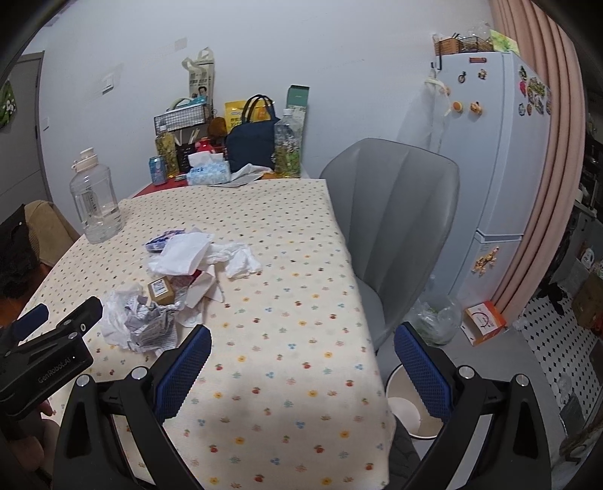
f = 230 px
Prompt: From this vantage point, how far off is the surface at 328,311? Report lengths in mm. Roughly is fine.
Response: 280 mm

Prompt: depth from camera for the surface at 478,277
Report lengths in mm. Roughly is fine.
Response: 933 mm

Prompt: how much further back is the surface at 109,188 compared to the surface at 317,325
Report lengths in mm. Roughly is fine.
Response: 136 mm

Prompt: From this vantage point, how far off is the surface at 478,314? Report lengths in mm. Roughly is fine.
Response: 1023 mm

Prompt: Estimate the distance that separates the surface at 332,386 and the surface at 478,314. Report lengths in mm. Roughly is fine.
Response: 1306 mm

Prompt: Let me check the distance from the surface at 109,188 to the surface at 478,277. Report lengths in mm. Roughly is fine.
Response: 1498 mm

